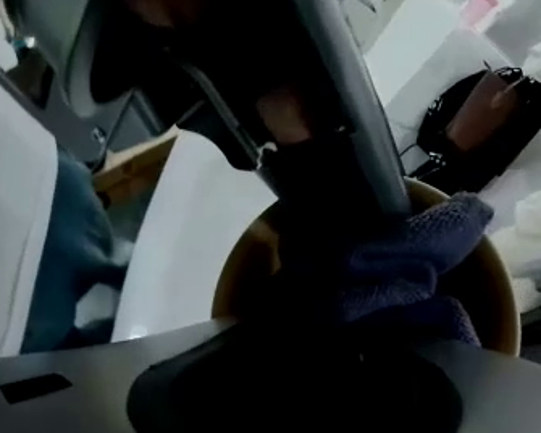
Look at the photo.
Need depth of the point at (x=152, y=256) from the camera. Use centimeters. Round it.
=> Roughly 31 centimeters.
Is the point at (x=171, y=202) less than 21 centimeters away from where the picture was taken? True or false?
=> False.
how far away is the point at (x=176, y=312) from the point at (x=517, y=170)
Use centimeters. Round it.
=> Roughly 117 centimeters.
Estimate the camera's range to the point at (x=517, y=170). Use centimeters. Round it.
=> Roughly 66 centimeters.
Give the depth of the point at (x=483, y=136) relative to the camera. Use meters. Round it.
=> Roughly 0.60 meters.
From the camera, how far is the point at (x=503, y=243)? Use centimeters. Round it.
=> Roughly 45 centimeters.
